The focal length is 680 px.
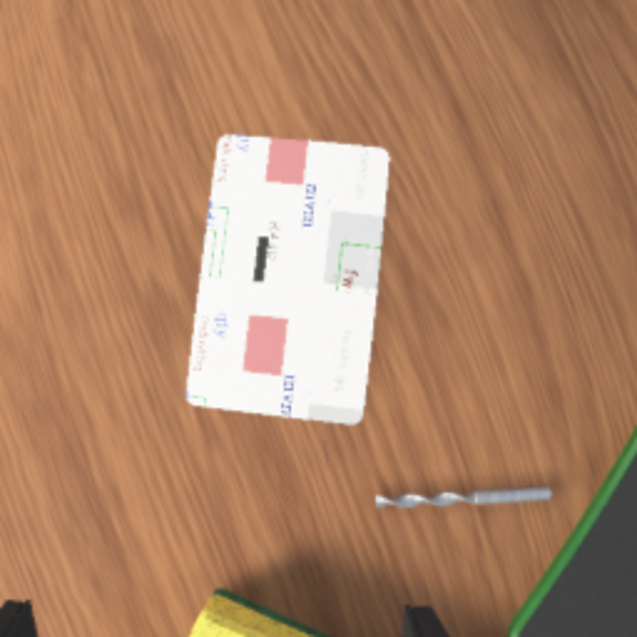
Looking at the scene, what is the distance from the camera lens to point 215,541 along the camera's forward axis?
19.9 centimetres

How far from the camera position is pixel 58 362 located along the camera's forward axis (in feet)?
0.675

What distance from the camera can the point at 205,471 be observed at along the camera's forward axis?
0.661ft

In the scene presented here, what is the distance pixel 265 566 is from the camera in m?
0.198

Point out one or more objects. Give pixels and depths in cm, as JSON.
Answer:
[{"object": "card", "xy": [289, 279], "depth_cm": 20.5}]

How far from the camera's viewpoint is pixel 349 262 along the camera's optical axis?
0.205m

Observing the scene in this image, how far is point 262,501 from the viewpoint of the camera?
0.657 ft

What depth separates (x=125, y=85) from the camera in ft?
0.699

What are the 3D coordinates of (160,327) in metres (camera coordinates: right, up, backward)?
(-0.049, -0.002, -0.206)

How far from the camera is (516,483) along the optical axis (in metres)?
0.198
